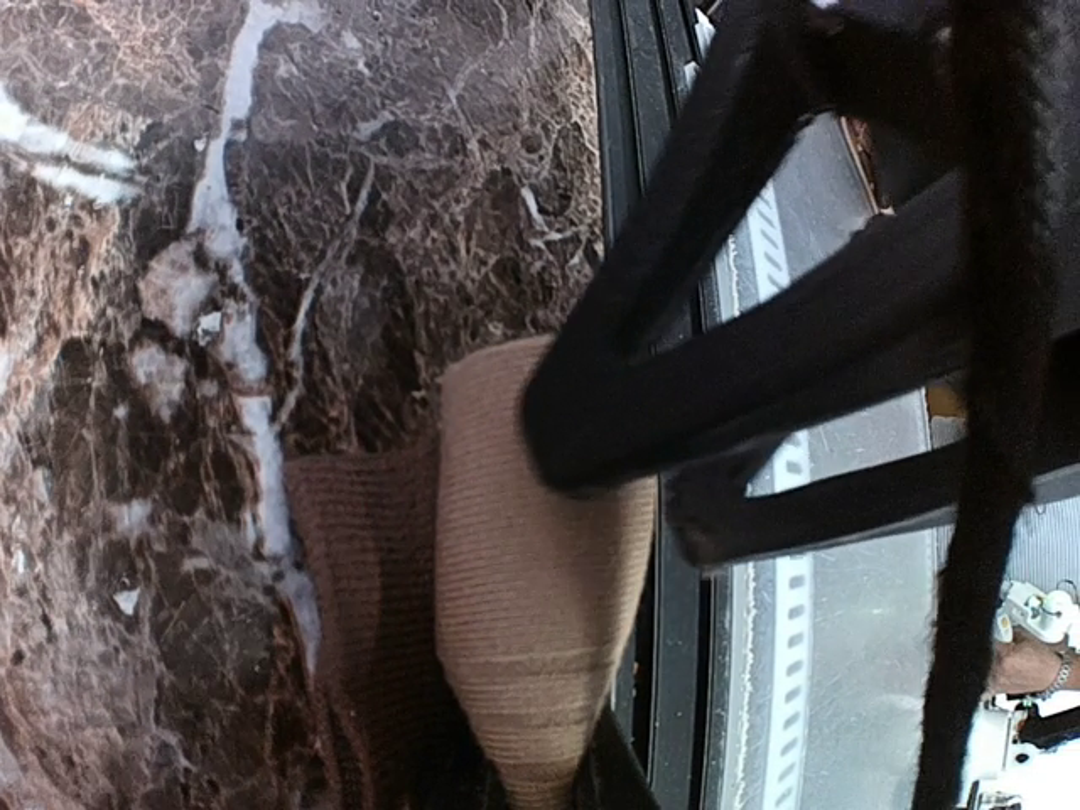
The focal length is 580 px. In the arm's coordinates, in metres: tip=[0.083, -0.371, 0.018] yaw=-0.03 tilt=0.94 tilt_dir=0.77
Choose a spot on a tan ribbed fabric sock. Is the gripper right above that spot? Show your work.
Tan ribbed fabric sock: pixel (361, 507)
Spot straight below the gripper: (497, 700)
Offset right in the picture ≈ -0.027 m
Offset up in the picture ≈ 0.037 m
Picture right, in the arm's axes = (cos(yaw), sin(yaw)) = (cos(-0.03), sin(-0.03)) = (1.000, -0.030)
Picture up, in the arm's axes = (-sin(yaw), cos(yaw)) = (0.030, 1.000)
Move = offset right * picture right + offset up * picture up = -0.027 * (1.000, -0.030) + 0.037 * (0.030, 1.000) = (-0.026, 0.038) m
New position = tip + move = (0.083, -0.371) + (-0.026, 0.038) = (0.057, -0.333) m
Length of the move = sqrt((-0.026)^2 + 0.038^2) = 0.046 m
Lined up (within 0.02 m)? 0.046 >= 0.02, so no
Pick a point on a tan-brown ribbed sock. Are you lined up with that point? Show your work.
Tan-brown ribbed sock: pixel (537, 569)
Spot straight below the gripper: (497, 700)
Offset right in the picture ≈ -0.014 m, ignoring height (the point only appears right of the landing spot because of the viewpoint)
Offset up in the picture ≈ 0.029 m
Picture right, in the arm's axes = (cos(yaw), sin(yaw)) = (cos(-0.03), sin(-0.03)) = (1.000, -0.030)
Picture up, in the arm's axes = (-sin(yaw), cos(yaw)) = (0.030, 1.000)
Move = offset right * picture right + offset up * picture up = -0.014 * (1.000, -0.030) + 0.029 * (0.030, 1.000) = (-0.013, 0.029) m
New position = tip + move = (0.083, -0.371) + (-0.013, 0.029) = (0.070, -0.342) m
Length of the move = sqrt((-0.013)^2 + 0.029^2) = 0.032 m
Lined up (within 0.02 m)? 0.032 >= 0.02, so no
